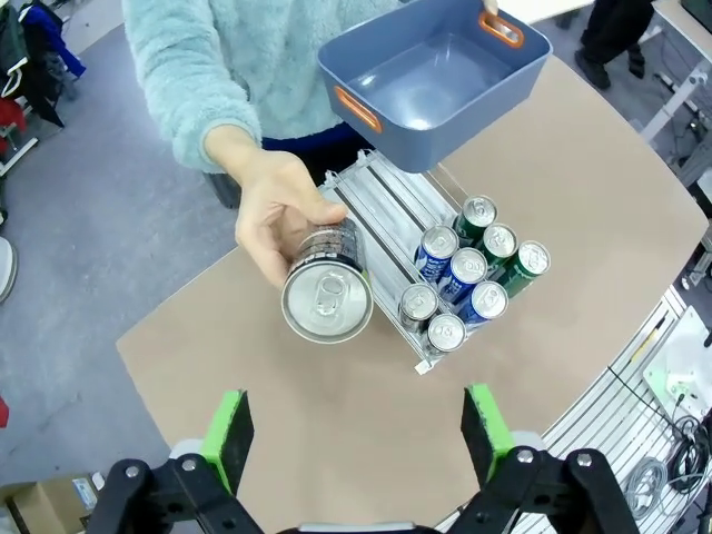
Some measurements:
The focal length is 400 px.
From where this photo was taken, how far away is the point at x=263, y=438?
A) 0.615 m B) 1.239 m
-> A
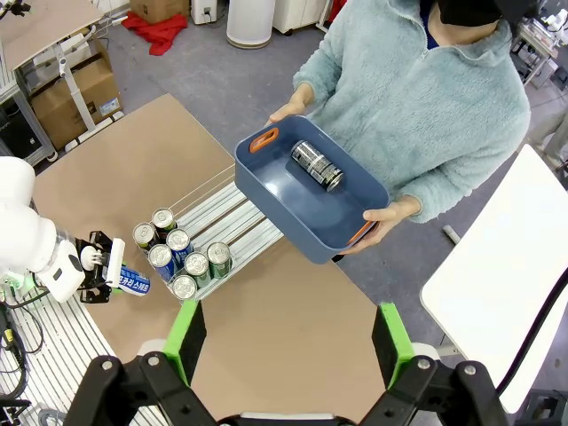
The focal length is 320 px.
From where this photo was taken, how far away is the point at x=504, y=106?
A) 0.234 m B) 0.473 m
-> B
